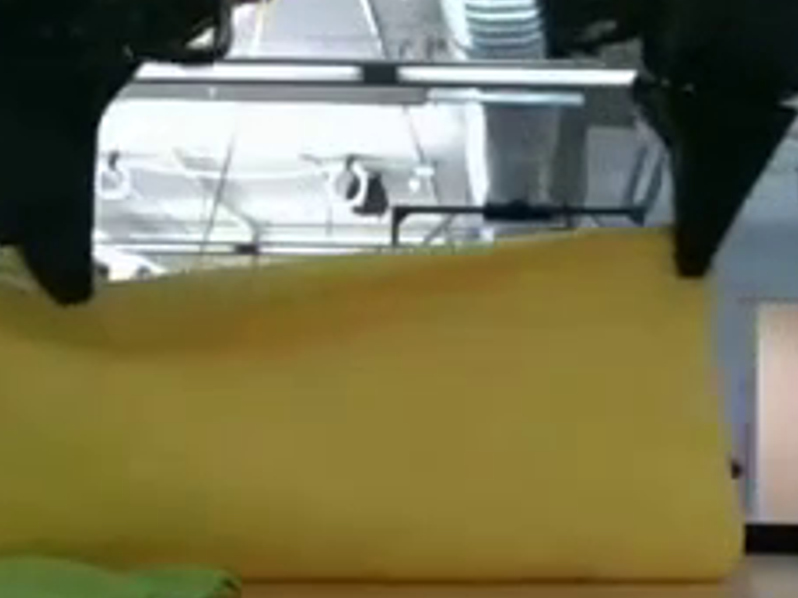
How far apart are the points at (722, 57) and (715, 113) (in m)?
0.022
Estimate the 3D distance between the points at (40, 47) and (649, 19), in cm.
24.3
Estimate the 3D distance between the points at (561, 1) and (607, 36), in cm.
3.6
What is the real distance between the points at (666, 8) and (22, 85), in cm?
24.2
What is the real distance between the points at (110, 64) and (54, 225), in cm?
5.3
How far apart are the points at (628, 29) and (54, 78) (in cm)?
23.9
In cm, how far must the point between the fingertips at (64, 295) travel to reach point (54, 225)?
2.4
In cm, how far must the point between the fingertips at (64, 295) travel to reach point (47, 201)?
3.1
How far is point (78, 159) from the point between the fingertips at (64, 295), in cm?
4.4
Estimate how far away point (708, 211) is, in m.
0.476
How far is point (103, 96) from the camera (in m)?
0.355
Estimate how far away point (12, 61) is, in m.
0.323
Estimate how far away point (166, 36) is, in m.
0.415
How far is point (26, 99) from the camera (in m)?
0.348
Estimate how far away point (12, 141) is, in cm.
34.2
